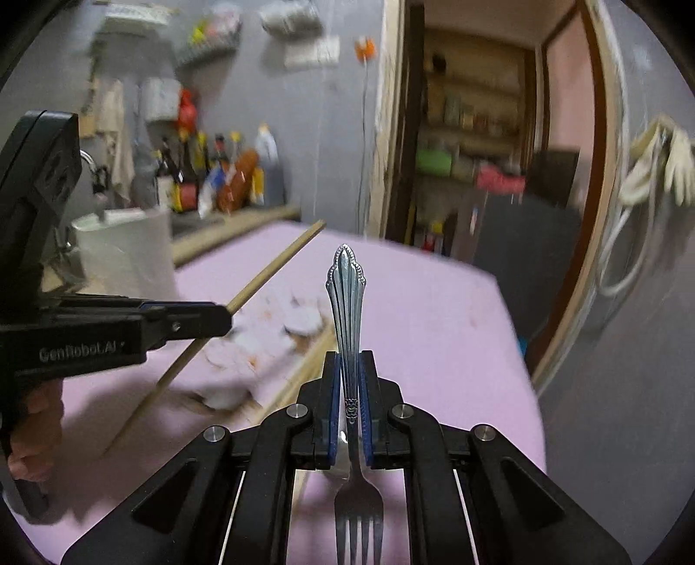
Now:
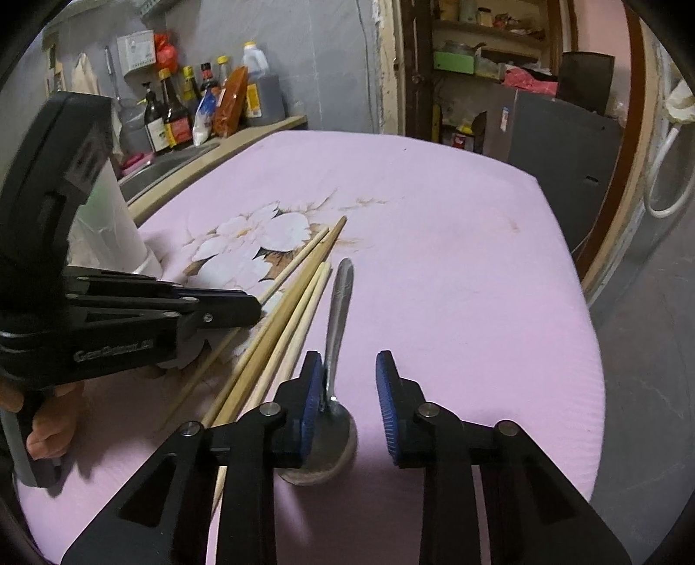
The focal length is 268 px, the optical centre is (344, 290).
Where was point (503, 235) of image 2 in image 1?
[462, 330]
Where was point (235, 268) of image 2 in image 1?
[265, 341]
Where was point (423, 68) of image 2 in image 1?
[406, 168]
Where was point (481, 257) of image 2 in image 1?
[445, 346]
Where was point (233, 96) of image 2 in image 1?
[242, 178]
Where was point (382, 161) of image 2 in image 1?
[371, 268]
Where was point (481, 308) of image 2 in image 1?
[446, 378]
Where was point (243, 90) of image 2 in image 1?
[250, 174]
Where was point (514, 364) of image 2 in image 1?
[469, 411]
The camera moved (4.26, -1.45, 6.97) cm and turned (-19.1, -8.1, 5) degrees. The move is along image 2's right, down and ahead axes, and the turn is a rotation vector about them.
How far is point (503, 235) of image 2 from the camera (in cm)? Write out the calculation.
Match in image 1: (462, 330)
Lens distortion: too large to triangulate
Depth by eye ~ 19.2 cm
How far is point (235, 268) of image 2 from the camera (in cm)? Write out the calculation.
Match in image 1: (265, 341)
Lens distortion: too large to triangulate
Depth by eye ~ 18.7 cm
